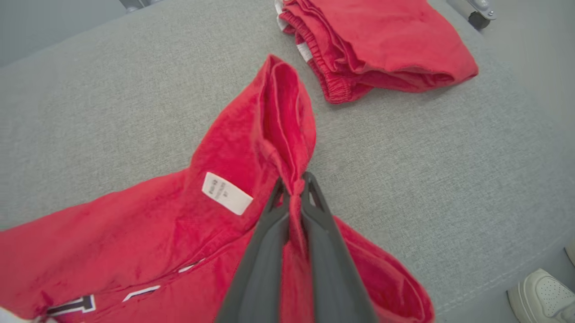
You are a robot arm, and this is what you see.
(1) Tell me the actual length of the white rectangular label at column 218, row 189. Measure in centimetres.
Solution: Roughly 3.3 cm.
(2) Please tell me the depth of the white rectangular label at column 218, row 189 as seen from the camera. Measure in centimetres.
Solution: It's about 14.6 cm away.
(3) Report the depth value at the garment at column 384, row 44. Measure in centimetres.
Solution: It's about 17.5 cm away.
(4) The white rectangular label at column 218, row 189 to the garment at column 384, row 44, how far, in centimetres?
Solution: Approximately 16.9 cm.
